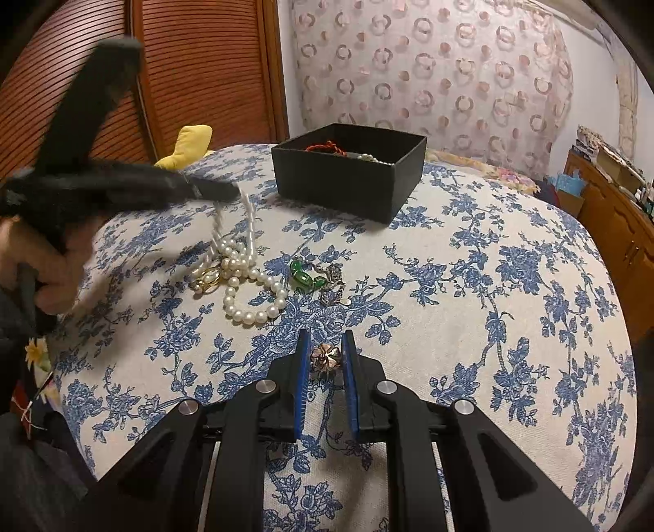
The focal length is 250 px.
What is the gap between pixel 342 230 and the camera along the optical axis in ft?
0.709

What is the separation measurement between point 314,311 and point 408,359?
6.5cm

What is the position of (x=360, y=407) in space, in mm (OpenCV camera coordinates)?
(11, 41, 72)

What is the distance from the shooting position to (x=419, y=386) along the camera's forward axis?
0.388 feet

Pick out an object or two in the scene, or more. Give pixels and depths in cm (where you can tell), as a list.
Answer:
- blue-flowered cloth (490, 286): 16.2 cm
- gold ring (208, 278)
- wooden cabinet (613, 221)
- rose-gold flower brooch (325, 356): 12.4 cm
- black box (351, 172): 19.9 cm
- pearl necklace (245, 278)

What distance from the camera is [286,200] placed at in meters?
0.261

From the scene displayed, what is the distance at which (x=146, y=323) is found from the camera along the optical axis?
0.506 ft

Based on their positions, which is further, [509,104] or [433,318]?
[509,104]

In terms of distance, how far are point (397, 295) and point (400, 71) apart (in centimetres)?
208.0

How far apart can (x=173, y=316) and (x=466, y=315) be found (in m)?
0.205

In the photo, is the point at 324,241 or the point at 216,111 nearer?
the point at 324,241

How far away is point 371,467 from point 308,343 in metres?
0.069

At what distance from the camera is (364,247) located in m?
0.199

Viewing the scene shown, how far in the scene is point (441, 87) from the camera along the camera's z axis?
4.452 feet

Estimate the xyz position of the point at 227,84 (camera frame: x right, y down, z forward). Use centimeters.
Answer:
(-44.0, -85.6, 82.4)

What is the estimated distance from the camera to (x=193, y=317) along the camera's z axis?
0.158 metres

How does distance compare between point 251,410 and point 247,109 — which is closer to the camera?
point 251,410

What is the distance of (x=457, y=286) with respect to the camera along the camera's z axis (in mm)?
164
